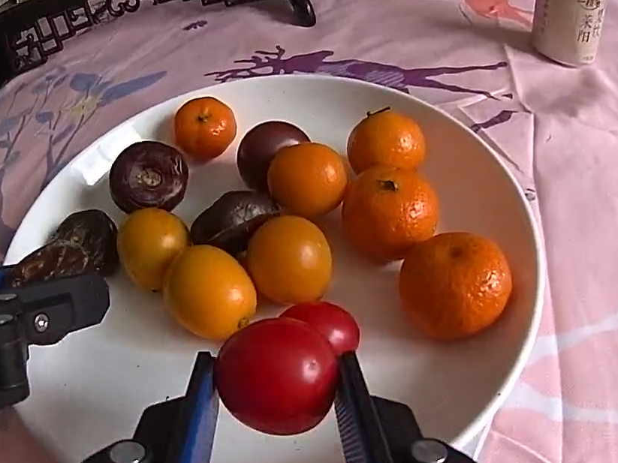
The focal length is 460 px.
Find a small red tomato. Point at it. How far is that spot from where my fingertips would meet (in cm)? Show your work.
Where the fingertips would meet: pixel (284, 376), depth ≈ 12.9 cm
Small red tomato: pixel (275, 370), depth ≈ 10.6 cm
Ahead = object depth − fingertip depth = 10.6 − 12.9 = -2.3 cm
Right of the fingertips ≈ -0.2 cm
Down from the fingertips ≈ -0.8 cm
Total distance = √(ahead² + right² + down²) = √((-2.3)² + (-0.2)² + (-0.8)²) = 2.4 cm
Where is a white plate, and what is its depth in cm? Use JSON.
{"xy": [91, 383], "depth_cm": 18.8}
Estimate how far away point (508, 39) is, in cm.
36.0
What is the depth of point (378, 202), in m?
0.192
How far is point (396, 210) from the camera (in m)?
0.189
